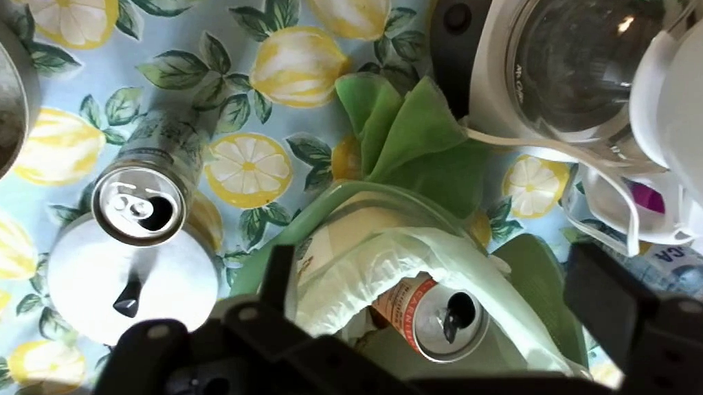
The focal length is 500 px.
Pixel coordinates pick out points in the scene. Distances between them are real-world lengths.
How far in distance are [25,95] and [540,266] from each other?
415 mm

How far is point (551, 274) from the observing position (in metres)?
0.405

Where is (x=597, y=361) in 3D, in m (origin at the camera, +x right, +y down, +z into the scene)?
(0.292, 0.196, 0.606)

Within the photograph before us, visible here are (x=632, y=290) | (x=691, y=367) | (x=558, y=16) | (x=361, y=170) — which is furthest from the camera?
(x=361, y=170)

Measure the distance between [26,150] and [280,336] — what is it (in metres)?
0.416

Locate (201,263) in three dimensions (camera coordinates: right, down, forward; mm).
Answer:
(-140, 62, 469)

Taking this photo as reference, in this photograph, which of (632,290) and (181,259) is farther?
(181,259)

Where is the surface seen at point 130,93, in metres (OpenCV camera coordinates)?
(-0.184, -0.087, 0.417)

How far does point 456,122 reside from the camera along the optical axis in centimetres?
40.7

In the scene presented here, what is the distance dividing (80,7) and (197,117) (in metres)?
0.118

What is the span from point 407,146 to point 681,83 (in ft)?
0.696

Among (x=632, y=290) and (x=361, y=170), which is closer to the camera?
(x=632, y=290)

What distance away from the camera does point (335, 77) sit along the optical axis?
439 millimetres

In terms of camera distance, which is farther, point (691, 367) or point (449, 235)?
point (449, 235)

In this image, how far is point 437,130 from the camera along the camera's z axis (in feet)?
1.364

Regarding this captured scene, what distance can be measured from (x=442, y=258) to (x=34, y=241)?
1.260ft

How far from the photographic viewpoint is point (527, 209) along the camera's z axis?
529 millimetres

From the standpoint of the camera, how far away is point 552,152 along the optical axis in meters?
0.383

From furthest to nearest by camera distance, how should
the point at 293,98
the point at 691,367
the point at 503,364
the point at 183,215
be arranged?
1. the point at 293,98
2. the point at 503,364
3. the point at 183,215
4. the point at 691,367

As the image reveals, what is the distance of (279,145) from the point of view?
45.6 cm

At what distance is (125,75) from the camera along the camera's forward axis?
1.349 feet

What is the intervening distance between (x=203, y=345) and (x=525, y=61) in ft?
1.188

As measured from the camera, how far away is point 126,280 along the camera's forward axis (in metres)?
0.460
